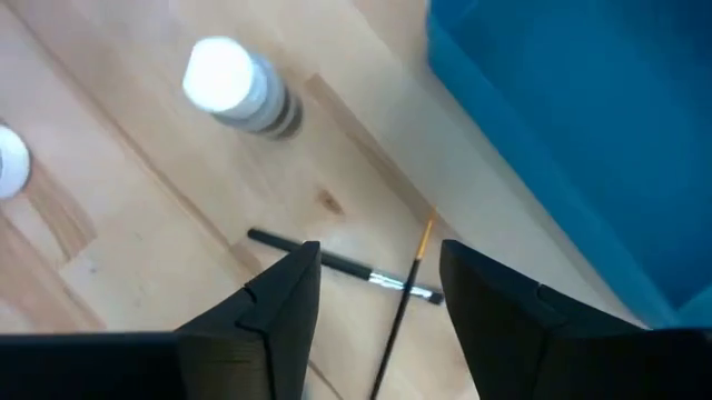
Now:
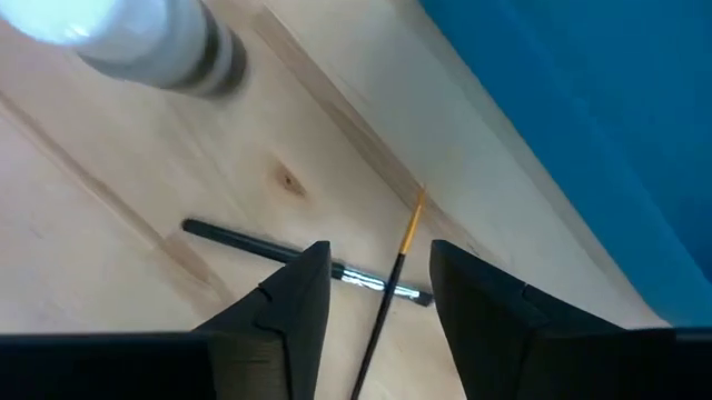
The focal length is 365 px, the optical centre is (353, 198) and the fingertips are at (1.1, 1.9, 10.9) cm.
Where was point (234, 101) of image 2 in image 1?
[291, 140]
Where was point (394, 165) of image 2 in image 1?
[410, 188]
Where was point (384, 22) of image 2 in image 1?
[405, 85]
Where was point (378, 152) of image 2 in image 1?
[398, 179]
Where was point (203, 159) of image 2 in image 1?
[266, 184]
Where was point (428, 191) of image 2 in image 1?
[437, 209]
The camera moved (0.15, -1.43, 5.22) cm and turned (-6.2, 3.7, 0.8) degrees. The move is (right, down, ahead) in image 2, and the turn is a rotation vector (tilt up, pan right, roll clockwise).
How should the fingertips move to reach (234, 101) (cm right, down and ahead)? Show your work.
Match in image 1: (291, 140)
Lens distortion: small
With the camera's turn undone = (291, 140) rotated by (6.2, -3.7, -0.8) degrees = (264, 99)
Parallax in x = 264 − 234 = 30 px
Pixels from centre = 264 − 353 = -89 px
Depth = (focal length × move right − pixels from centre × move ahead) / parallax = (365 × 0.15 − (-89) × 5.22) / 30 = (54.75 − (-464.58)) / 30 = 519.33 / 30 = 17.3 cm
Right of the camera = (x − centre x) × depth / focal length = (234 − 353) × 17.3 / 365 = -5.6 cm
Down from the camera = (y − centre y) × depth / focal length = (101 − 198) × 17.3 / 365 = -4.6 cm
From the fingertips = (right, down, depth) − fingertips = (-5.6, -4.6, 17.3) − (1.1, 1.9, 10.9) = (-6.7, -6.5, 6.4) cm
Between the fingers? no
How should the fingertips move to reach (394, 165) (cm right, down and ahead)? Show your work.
Match in image 1: (410, 188)
Lens distortion: small, but there's too little parallax to triangulate reliably
Estimated depth ≈ 18.0 cm
Right of the camera = (x − centre x) × depth / focal length = (394 − 353) × 18.0 / 365 = 2.0 cm
Down from the camera = (y − centre y) × depth / focal length = (165 − 198) × 18.0 / 365 = -1.6 cm
From the fingertips = (right, down, depth) − fingertips = (2.0, -1.6, 18.0) − (1.1, 1.9, 10.9) = (0.9, -3.5, 7.1) cm
Between the fingers? no
